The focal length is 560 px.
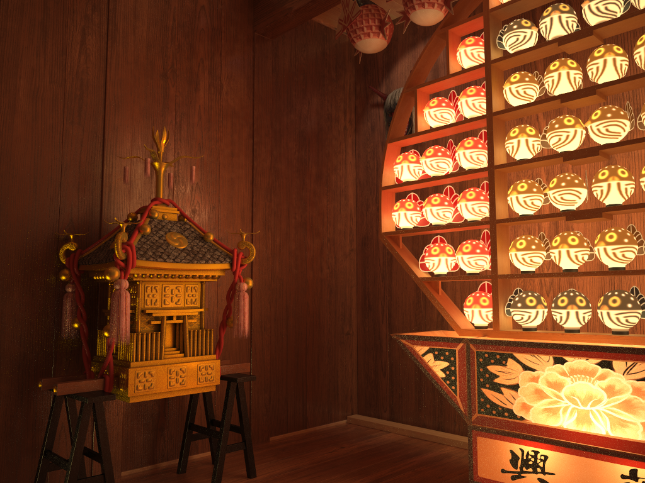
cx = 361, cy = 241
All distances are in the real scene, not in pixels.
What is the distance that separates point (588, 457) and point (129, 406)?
6.31 ft

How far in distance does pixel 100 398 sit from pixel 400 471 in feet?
4.32

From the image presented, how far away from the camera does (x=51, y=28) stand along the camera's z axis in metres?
2.40

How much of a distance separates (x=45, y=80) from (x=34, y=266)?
80 cm

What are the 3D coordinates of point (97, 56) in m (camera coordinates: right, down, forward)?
(-1.20, -0.84, 2.53)

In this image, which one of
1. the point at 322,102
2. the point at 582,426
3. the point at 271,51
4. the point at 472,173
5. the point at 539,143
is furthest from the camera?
the point at 322,102

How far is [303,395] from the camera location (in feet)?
10.6

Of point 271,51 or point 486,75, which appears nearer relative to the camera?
point 486,75

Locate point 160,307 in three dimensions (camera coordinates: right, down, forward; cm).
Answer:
(-79, 26, 220)

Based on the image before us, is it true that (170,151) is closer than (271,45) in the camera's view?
Yes

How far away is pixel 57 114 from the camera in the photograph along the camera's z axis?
2.39m

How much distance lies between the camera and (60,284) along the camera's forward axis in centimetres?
235

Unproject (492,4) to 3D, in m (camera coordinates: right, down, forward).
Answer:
(0.55, -1.00, 2.33)

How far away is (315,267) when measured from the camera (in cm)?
338

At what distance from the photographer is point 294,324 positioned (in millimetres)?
3230

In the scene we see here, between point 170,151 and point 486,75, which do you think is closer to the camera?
point 486,75

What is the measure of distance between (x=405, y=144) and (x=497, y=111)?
52 cm

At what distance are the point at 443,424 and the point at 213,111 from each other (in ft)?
6.92

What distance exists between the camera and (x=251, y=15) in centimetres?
317

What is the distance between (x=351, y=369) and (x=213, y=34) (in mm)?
2129

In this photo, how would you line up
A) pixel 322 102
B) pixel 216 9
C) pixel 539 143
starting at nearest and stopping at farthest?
pixel 539 143 → pixel 216 9 → pixel 322 102

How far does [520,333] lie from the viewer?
212 cm

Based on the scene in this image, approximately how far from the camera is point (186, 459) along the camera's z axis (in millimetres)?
2505
